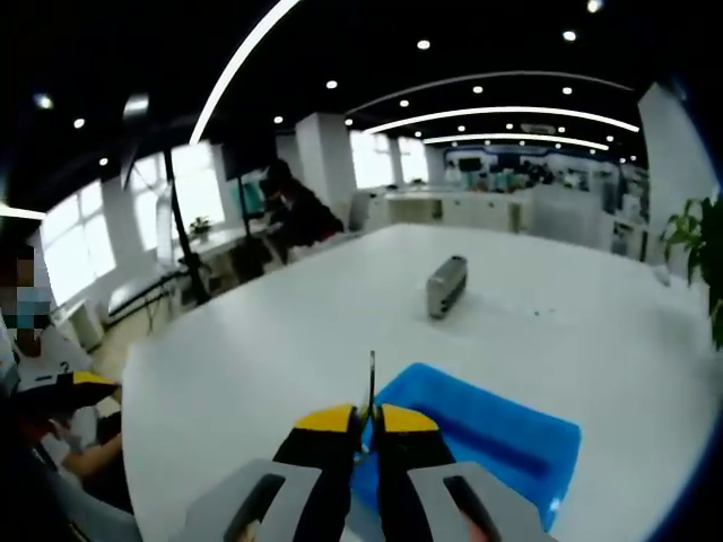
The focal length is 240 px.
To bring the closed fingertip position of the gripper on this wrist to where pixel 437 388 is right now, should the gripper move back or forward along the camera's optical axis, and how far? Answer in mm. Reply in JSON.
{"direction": "forward", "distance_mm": 66}

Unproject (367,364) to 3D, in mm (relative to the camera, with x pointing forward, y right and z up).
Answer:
(296, 4, -98)

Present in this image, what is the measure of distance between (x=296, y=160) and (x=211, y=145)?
5.210 ft

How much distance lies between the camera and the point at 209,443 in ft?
0.607

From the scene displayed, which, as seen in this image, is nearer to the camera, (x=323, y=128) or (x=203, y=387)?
(x=203, y=387)

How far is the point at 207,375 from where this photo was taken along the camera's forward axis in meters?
0.293

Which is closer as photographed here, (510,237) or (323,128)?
(510,237)

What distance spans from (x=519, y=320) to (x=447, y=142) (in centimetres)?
607.4

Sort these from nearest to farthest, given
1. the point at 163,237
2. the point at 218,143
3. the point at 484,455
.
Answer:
the point at 484,455 < the point at 163,237 < the point at 218,143

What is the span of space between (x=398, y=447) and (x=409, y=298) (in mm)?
381

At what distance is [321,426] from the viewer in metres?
0.079

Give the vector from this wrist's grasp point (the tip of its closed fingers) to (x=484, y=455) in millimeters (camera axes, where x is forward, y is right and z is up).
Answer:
(27, 100, -85)

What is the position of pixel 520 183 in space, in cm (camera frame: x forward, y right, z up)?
(364.2, 304.1, 204.7)

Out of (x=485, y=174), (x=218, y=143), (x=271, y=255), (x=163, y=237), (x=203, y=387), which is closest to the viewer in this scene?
(x=203, y=387)

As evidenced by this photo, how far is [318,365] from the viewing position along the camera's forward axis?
305 mm

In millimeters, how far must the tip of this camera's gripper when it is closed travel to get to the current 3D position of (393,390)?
75

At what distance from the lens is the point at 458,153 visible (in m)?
4.639

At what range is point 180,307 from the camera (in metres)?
1.502

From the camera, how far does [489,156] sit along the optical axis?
4.132 m

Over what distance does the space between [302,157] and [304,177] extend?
0.351m

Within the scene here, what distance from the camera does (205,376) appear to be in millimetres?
291

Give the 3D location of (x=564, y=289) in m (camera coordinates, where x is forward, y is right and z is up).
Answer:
(0.367, 0.410, -0.003)

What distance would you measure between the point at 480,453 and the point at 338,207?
3765 mm

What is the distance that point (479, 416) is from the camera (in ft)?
0.542

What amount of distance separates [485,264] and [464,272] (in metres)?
0.179

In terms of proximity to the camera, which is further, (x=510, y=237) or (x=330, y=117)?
(x=330, y=117)

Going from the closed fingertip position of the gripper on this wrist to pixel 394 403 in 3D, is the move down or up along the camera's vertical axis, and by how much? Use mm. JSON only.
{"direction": "down", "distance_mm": 42}
